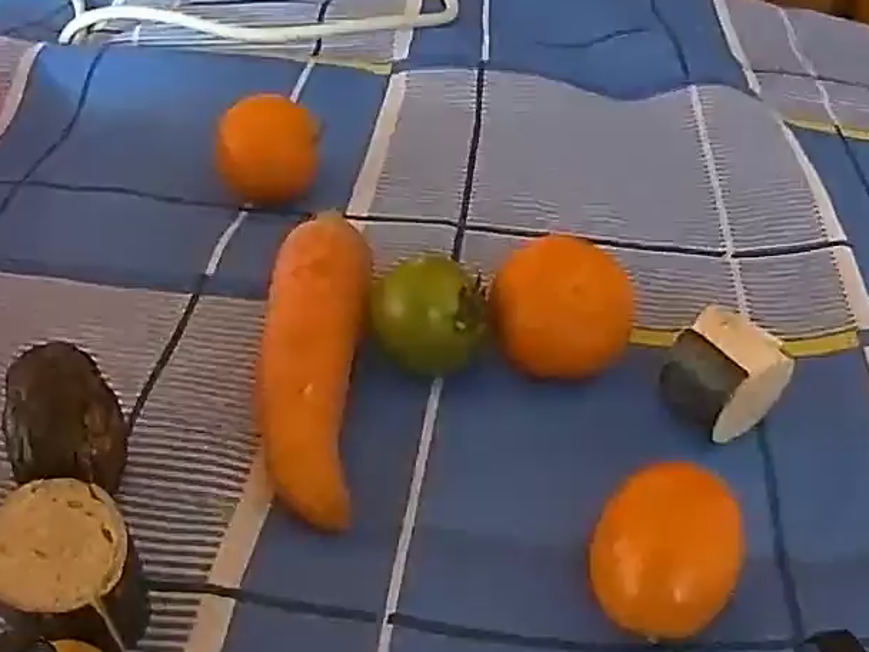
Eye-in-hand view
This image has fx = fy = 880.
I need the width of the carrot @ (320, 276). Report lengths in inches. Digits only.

0.9

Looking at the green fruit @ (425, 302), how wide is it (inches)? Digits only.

1.2

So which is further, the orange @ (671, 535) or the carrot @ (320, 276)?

carrot

